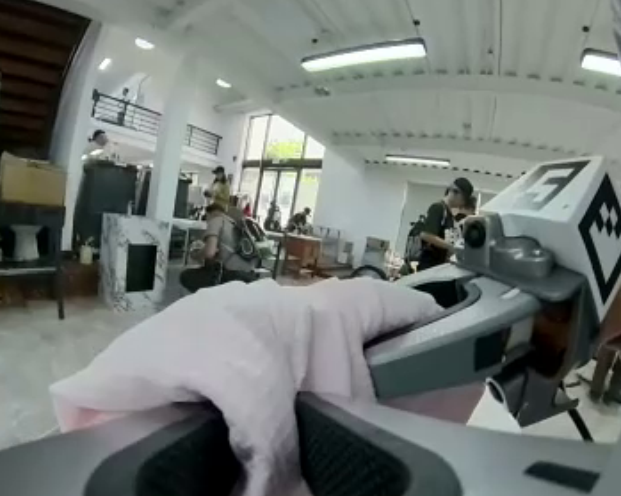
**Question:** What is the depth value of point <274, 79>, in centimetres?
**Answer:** 344.8 centimetres

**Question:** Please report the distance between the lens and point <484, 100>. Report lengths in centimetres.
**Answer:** 293.4 centimetres

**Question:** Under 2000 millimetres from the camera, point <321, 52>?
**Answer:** no

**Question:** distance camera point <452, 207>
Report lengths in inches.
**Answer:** 87.5 inches

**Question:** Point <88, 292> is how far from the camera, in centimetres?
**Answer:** 196.5 centimetres

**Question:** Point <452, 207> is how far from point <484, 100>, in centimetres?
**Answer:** 190.7 centimetres

